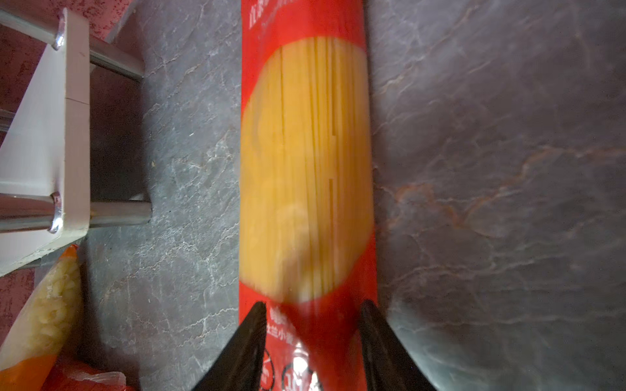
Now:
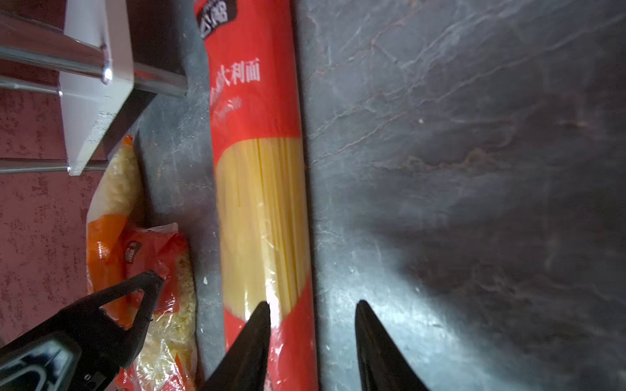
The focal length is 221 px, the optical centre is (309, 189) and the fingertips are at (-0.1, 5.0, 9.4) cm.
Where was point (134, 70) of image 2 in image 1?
[91, 213]
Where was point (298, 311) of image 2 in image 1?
out of view
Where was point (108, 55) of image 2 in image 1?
[59, 205]
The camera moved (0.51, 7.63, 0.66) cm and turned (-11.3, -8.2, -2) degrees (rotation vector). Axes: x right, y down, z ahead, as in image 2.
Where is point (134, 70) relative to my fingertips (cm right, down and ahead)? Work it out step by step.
Match in image 1: (91, 213)
Lens distortion: small, but non-square pixels can throw off triangulation
Estimated depth ≈ 20.2 cm
Right of the camera ≈ -16.0 cm
Down from the camera ≈ -10.3 cm
From the fingertips = (right, down, depth) − fingertips = (-16.0, -10.3, 20.2) − (-0.1, 5.0, 9.4) = (-15.9, -15.3, 10.8) cm
Between the fingers? no
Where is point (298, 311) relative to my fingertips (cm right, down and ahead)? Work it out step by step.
Match in image 1: out of view, so can't triangulate
Estimated depth ≈ 13.0 cm
Right of the camera ≈ -0.6 cm
Down from the camera ≈ 6.7 cm
From the fingertips = (right, down, depth) − fingertips = (-0.6, 6.7, 13.0) − (-0.1, 5.0, 9.4) = (-0.5, 1.7, 3.6) cm
Between the fingers? no
